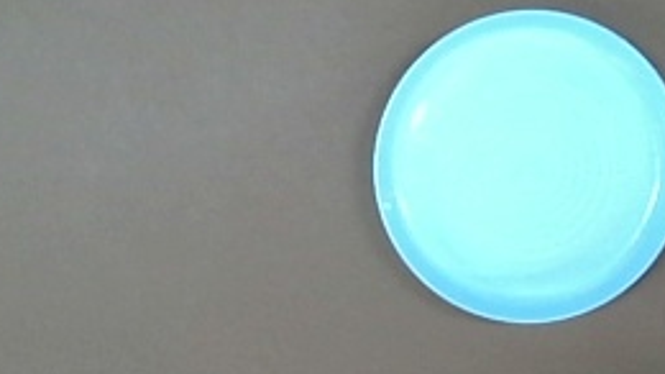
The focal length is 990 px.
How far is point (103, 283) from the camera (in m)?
0.637
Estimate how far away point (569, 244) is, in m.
0.609
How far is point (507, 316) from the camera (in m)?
0.611
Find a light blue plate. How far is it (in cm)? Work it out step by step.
Location: (533, 160)
Edges: (530, 11), (530, 321)
Apparent size = 321 - 11 = 310 px
Real size ≈ 18.6 cm
Distance from the camera = focal length · real size / apparent size = 990 · 18.6 / 310 = 59.4 cm
